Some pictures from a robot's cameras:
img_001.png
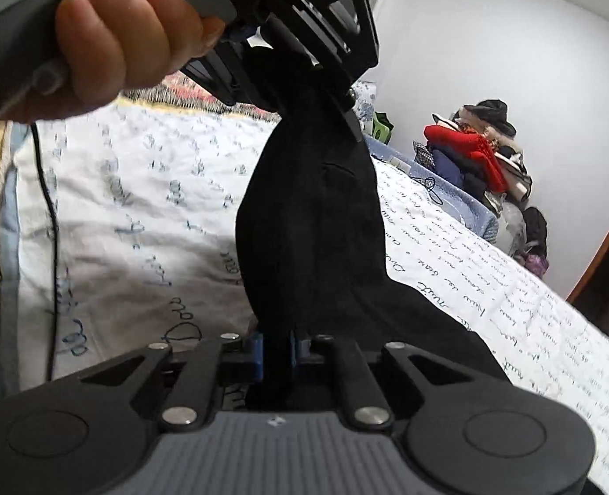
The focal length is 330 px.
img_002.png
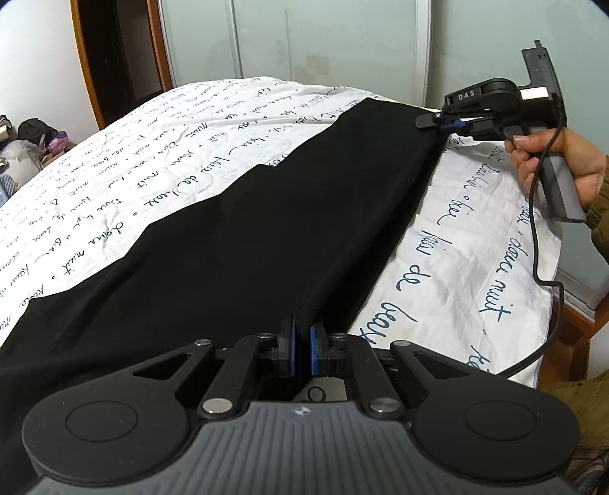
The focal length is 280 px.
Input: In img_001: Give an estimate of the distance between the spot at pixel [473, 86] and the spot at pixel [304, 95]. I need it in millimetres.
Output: The spot at pixel [304, 95] lies at a distance from the spot at pixel [473, 86] of about 3085 mm.
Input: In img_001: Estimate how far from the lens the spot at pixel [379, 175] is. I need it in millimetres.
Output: The range from the camera to the spot at pixel [379, 175] is 756 mm.
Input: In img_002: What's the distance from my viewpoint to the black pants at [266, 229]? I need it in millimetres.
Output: The depth of the black pants at [266, 229] is 218 mm.
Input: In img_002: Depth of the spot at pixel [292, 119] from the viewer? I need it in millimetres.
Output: The distance from the camera to the spot at pixel [292, 119] comes out to 402 mm.
